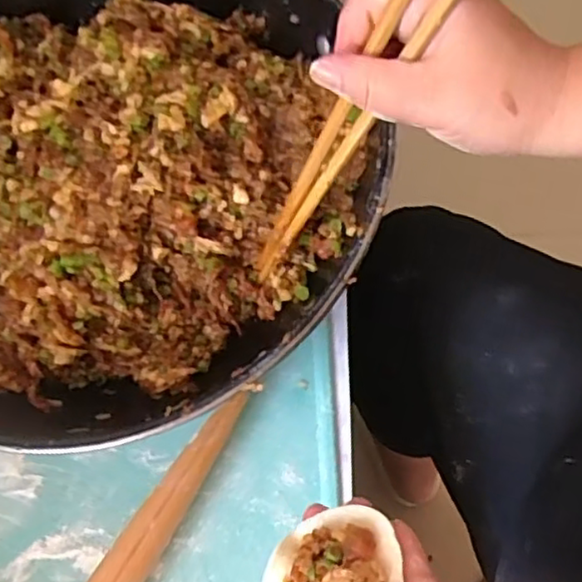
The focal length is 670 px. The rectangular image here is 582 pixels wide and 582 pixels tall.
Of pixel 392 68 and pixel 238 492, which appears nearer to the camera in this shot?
pixel 392 68

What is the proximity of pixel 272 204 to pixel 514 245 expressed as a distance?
0.694 feet

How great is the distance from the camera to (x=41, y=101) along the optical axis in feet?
1.437

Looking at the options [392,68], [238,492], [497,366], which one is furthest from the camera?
[497,366]

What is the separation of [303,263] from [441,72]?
154mm

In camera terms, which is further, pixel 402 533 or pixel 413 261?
pixel 413 261

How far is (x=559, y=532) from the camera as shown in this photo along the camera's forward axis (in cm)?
28.8

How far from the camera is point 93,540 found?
394mm

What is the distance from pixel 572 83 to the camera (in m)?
0.298

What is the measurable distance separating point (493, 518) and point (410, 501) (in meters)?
0.497

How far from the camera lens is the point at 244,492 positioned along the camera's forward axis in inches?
15.34

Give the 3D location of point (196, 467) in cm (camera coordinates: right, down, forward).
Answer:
(-5.2, 10.1, 38.1)

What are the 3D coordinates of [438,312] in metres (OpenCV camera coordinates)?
(0.110, 0.016, 0.487)

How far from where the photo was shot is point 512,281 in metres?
0.474

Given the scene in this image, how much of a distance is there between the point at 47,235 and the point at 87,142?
0.188 ft

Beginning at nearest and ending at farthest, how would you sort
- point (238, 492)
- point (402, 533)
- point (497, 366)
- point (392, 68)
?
point (402, 533), point (392, 68), point (238, 492), point (497, 366)

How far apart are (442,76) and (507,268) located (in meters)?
0.222

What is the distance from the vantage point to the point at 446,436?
470 millimetres

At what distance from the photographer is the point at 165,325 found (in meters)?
0.420

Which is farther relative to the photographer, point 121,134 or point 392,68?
point 121,134

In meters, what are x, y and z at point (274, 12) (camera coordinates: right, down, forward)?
(-0.005, -0.165, 0.451)

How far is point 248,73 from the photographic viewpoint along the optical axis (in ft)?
1.394

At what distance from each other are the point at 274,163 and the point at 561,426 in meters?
0.239
